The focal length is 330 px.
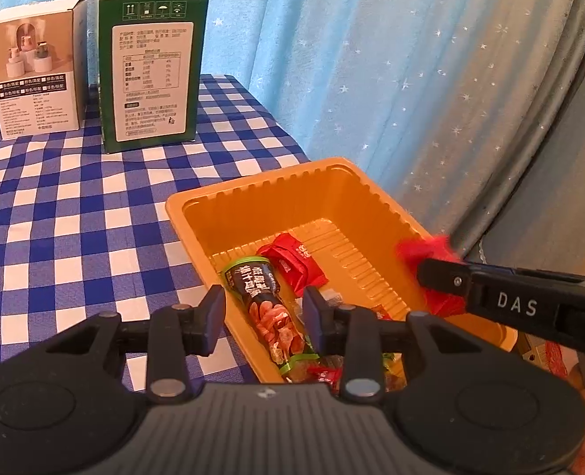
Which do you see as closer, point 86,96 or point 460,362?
point 460,362

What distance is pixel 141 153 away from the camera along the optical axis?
38.4 centimetres

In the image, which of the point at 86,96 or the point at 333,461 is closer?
the point at 333,461

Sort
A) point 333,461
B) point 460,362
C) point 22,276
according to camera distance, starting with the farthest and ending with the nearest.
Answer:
1. point 22,276
2. point 460,362
3. point 333,461

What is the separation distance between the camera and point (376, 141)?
842 mm

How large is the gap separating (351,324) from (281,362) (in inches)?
6.19

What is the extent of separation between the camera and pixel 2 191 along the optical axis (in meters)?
0.278

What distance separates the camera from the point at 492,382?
0.058m

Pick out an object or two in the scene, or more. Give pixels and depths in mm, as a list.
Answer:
- red packet (295,262): 299 mm
- green box (152,77): 329 mm
- blue-and-white checked cloth (30,219): 269 mm
- long green-and-black snack pack (261,300): 262 mm
- orange plastic tray (257,184): 304 mm
- white box (36,68): 297 mm

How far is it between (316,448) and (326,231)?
329 mm

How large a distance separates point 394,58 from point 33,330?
82.8 centimetres

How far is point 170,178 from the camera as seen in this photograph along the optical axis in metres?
0.365

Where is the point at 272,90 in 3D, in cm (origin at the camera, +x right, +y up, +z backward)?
(-4.4, 35.5, -75.0)

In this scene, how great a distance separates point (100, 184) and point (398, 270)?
339 mm

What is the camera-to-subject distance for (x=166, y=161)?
38.5 centimetres

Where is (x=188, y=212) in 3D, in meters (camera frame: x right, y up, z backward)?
(-0.087, 0.020, -0.269)

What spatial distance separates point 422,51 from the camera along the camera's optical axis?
0.697 meters

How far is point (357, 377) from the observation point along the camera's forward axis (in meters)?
0.067
